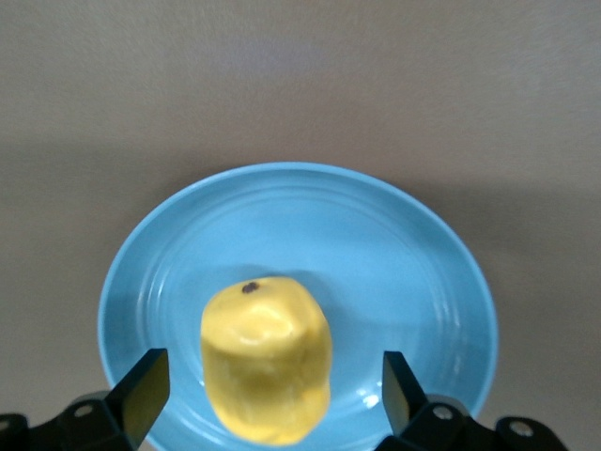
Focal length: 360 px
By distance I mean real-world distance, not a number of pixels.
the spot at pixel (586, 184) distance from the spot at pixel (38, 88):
0.267 m
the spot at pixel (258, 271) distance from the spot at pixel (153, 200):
0.065 m
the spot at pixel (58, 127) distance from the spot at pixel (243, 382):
0.151 m
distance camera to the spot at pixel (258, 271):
0.191 m
